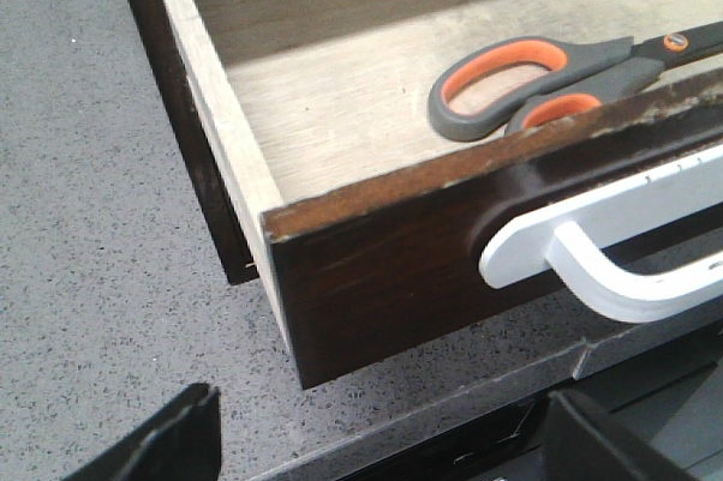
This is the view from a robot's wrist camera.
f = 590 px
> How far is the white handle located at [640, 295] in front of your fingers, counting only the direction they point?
Along where the gripper points, the separation between its tips and the white handle located at [640, 295] is 3.7 cm.
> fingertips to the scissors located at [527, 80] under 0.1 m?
No
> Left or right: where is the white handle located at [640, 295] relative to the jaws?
Compared with the jaws, the white handle located at [640, 295] is off to the right.
